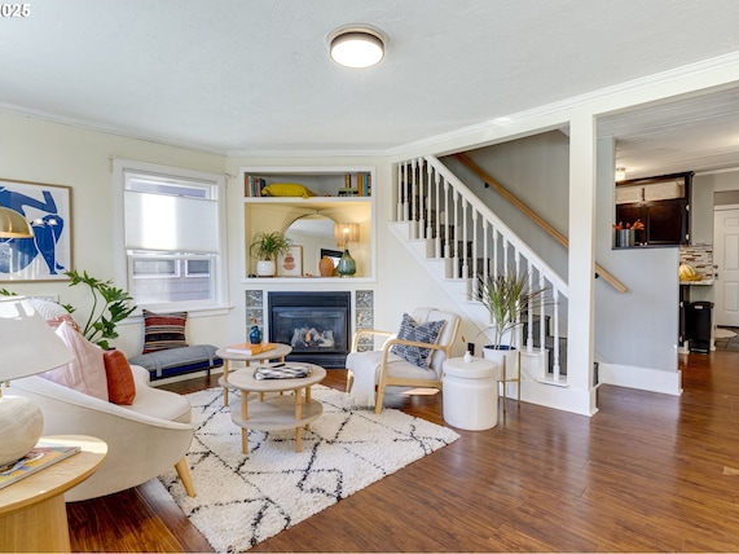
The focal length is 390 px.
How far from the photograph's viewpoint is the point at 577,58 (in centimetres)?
249

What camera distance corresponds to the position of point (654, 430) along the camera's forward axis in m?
2.80

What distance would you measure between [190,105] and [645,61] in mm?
3404

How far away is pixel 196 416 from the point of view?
3.20m

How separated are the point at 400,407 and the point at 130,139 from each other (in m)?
3.74

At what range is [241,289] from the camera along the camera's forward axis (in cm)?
477

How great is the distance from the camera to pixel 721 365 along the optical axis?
14.8ft

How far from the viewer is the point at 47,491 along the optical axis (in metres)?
1.23

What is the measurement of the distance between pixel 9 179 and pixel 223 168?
75.2 inches

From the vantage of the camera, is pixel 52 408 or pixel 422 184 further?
pixel 422 184

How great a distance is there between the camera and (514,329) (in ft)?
11.3

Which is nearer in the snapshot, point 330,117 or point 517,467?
point 517,467

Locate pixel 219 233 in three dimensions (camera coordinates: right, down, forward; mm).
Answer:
(-1750, -508, 4689)

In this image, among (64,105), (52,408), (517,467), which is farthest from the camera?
(64,105)

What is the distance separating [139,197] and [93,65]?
1.69 meters

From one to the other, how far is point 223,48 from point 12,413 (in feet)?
7.12

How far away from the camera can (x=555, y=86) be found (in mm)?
2884

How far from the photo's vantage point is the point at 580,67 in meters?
2.61

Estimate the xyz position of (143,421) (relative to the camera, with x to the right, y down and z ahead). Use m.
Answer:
(-1.03, 0.66, 1.84)

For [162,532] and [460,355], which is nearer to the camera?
[162,532]

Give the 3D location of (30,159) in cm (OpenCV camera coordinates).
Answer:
(-291, -101, 351)

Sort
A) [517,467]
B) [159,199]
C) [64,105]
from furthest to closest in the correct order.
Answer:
[159,199] → [64,105] → [517,467]

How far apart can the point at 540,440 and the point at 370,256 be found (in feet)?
9.17
